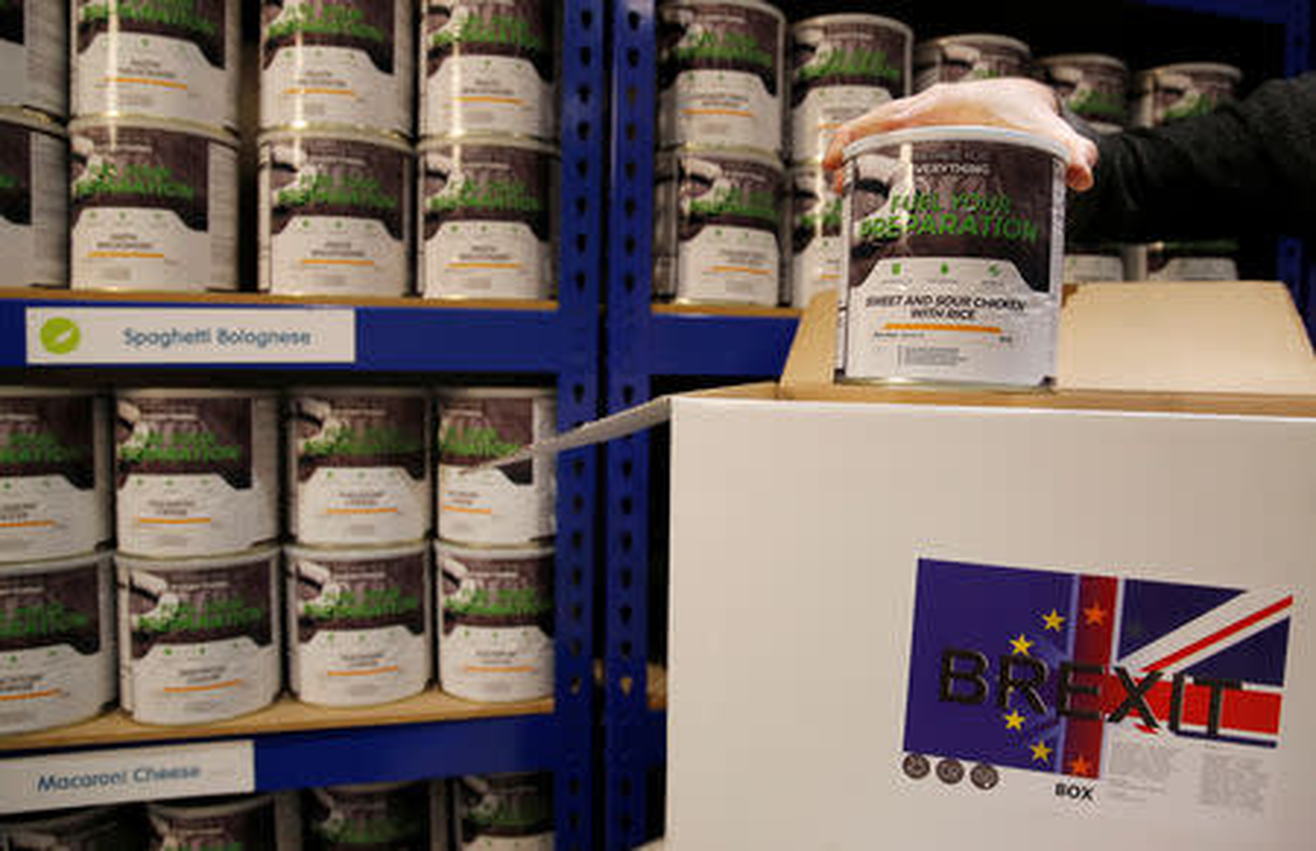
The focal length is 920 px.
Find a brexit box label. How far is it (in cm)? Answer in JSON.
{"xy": [1098, 682], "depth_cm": 53.5}
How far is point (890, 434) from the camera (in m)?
0.567
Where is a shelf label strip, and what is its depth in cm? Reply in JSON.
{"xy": [188, 334], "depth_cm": 93.1}
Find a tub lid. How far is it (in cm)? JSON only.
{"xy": [957, 135], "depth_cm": 60.8}
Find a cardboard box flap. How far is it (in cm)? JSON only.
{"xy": [630, 422], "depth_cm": 66.8}
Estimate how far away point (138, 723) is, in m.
0.974
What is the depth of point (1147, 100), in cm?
120.0
